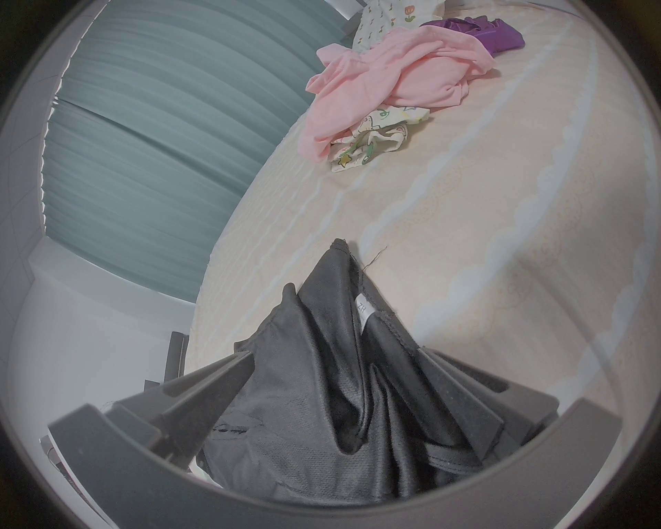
Looking at this photo, what's the depth of the spot at (258, 302)? Reply in plain English.
Around 26.1 centimetres.

Can you measure the spot at (184, 157) to the spot at (222, 215)? Reply in plain English.
Estimated: 59.6 centimetres.

Is the spot at (222, 215) farther from the camera than the spot at (265, 169), or is it the other way around? Reply in plain English.
The spot at (222, 215) is further.

